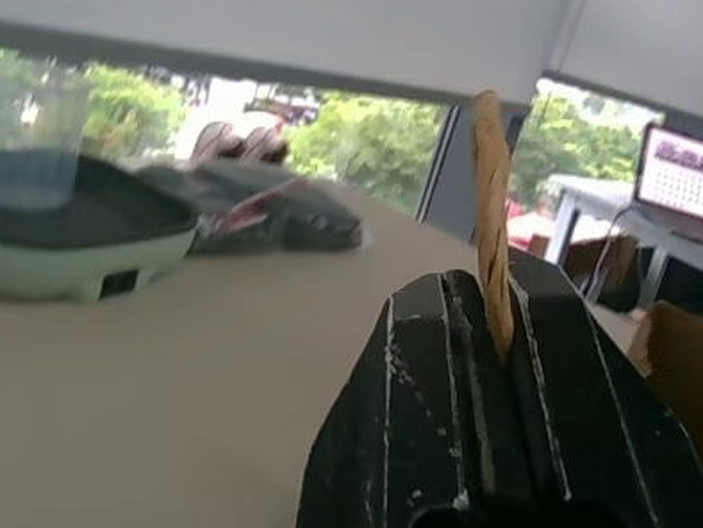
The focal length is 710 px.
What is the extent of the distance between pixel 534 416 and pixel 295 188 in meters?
0.60

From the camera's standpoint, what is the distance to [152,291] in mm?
499

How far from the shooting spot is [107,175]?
56.9 cm

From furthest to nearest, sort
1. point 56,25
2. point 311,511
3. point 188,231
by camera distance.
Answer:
point 56,25 > point 188,231 > point 311,511

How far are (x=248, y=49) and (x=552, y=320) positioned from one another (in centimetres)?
91.8

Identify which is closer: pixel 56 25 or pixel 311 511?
pixel 311 511

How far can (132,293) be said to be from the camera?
0.49 meters

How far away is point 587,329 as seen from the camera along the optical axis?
0.07 meters

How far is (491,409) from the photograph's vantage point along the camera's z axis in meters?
0.06

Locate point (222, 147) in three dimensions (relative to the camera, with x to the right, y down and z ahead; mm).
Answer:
(-195, -178, 1088)

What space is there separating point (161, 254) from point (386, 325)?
17.57 inches

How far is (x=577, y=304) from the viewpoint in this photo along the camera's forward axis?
0.235 feet

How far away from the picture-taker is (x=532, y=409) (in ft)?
0.20

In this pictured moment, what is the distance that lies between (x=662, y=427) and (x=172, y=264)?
48.5 cm

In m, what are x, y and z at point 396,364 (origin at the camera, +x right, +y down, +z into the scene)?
(0.004, 0.009, 0.066)

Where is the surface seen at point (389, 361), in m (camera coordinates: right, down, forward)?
(0.004, 0.009, 0.067)

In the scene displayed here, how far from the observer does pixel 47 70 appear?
1.636 ft

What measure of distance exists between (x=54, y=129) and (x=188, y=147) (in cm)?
63.5

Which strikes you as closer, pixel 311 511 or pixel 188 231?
pixel 311 511

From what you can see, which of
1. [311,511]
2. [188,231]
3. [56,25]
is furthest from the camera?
[56,25]

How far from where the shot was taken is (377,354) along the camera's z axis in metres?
0.07
